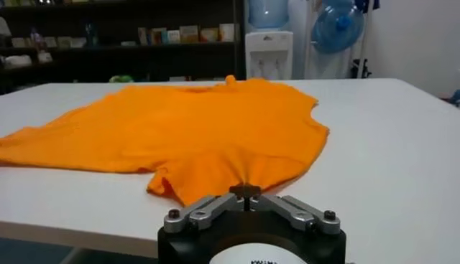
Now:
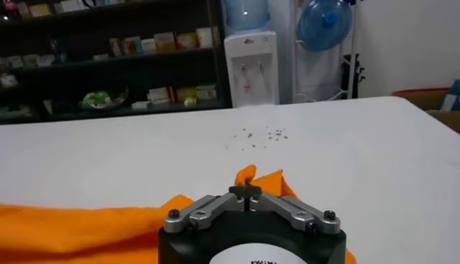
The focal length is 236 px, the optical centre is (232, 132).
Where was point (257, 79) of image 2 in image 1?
[272, 73]
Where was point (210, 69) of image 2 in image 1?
[228, 63]
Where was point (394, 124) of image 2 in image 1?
[387, 93]
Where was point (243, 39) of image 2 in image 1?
[262, 36]
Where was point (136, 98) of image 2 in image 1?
hidden
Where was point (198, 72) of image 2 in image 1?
[216, 65]
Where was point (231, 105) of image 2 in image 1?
hidden
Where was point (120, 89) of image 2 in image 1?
[142, 75]
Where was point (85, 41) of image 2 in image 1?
[116, 28]
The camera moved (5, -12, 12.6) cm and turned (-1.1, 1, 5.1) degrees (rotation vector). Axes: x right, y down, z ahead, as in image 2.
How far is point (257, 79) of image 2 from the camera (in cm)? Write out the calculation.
Match in image 1: (272, 73)
Lens distortion: small
With the camera's turn undone = (272, 73) rotated by (1.1, -1, -5.1) degrees = (262, 65)
Parallax in y = 65 − 79 = -14 px
Pixels from centre = 65 − 132 = -67 px
Depth = (focal length × move down − pixels from centre × move ahead) / parallax = (236 × (-12) − (-67) × 12.6) / (-14) = (-2832 − (-844.2)) / (-14) = -1987.8 / (-14) = 142.0 cm
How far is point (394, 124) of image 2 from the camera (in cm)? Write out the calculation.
Match in image 1: (387, 93)
Lens distortion: small
With the camera's turn undone = (387, 93) rotated by (1.1, -1, -5.1) degrees = (378, 75)
Parallax in y = 75 − 124 = -49 px
Pixels from centre = 75 − 132 = -57 px
Depth = (focal length × move down − pixels from centre × move ahead) / parallax = (236 × (-12) − (-57) × 12.6) / (-49) = (-2832 − (-718.2)) / (-49) = -2113.8 / (-49) = 43.1 cm
